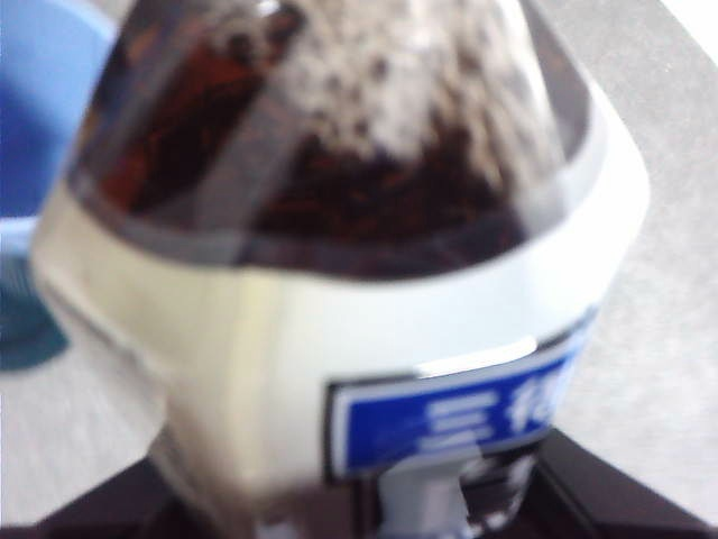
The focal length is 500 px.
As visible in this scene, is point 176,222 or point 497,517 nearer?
point 497,517

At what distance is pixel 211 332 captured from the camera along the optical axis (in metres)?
0.107

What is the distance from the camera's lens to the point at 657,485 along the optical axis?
16.93 inches

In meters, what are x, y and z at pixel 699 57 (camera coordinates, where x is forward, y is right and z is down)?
(0.576, 0.378, -0.239)

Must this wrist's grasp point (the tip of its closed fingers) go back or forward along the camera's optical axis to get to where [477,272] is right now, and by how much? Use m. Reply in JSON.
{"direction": "forward", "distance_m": 0.021}

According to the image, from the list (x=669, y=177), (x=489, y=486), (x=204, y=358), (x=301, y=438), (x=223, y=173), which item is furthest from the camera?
(x=669, y=177)

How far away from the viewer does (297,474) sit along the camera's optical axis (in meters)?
0.067

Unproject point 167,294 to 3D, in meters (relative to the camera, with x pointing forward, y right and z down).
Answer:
(0.153, -0.060, 0.008)

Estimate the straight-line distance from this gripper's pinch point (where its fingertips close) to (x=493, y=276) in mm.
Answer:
62

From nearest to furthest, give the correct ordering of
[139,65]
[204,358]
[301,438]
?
[301,438] < [204,358] < [139,65]

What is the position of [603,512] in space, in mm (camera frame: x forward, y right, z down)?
(68, 32, 33)

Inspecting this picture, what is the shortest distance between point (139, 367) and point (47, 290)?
0.107 meters

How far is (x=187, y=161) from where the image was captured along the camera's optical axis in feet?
0.462

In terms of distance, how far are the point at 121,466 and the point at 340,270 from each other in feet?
0.652

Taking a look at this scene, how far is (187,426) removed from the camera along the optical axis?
0.417 ft

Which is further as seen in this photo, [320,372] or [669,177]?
[669,177]

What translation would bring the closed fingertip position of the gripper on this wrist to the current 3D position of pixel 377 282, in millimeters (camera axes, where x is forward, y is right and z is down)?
(-24, 1, -27)

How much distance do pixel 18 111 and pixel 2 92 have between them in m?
0.014

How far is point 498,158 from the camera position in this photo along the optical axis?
20.2cm

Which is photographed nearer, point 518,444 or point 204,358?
point 518,444

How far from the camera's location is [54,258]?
0.195m

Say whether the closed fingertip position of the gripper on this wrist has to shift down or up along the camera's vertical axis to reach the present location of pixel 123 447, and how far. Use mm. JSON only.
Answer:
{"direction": "down", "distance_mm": 58}

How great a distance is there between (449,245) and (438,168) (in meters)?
0.024

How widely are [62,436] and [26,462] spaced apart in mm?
17

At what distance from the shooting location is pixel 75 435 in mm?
239

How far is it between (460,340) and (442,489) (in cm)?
3.2

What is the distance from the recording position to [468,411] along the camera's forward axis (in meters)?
0.078
